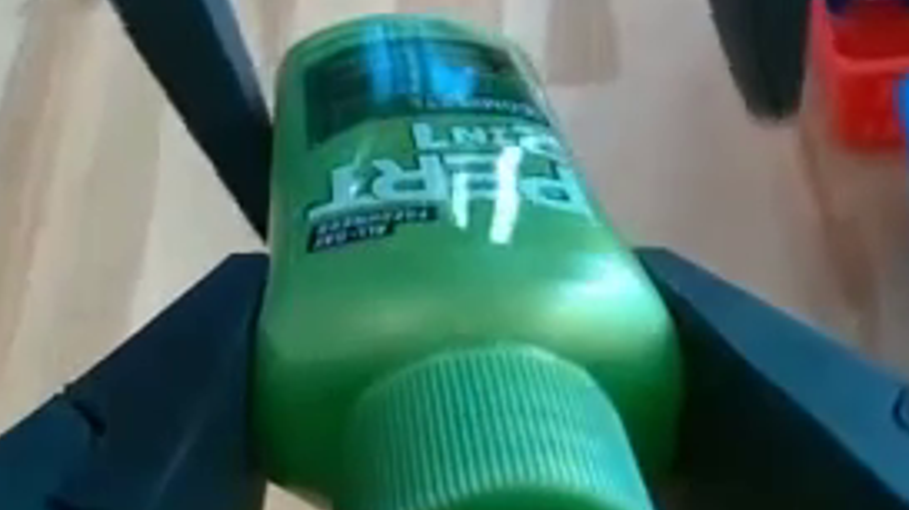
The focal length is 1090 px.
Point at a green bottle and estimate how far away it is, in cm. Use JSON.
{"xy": [464, 345], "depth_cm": 8.3}
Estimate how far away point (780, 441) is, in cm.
7.3
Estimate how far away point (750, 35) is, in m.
0.14
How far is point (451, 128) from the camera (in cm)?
10.8
